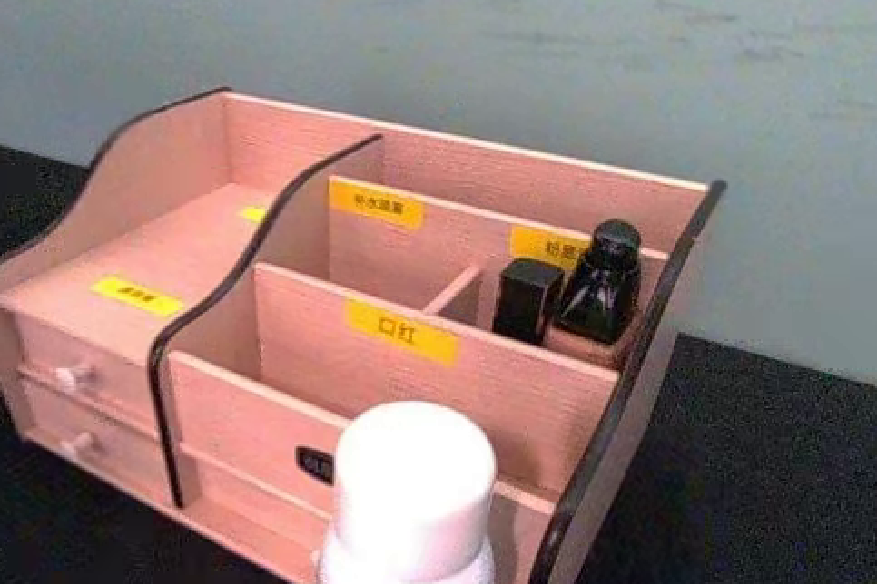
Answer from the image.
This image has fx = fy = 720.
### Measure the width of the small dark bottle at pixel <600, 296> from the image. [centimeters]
~2.2 cm

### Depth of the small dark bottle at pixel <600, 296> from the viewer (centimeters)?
~25.5 cm

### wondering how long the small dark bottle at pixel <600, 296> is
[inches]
~1.7 in

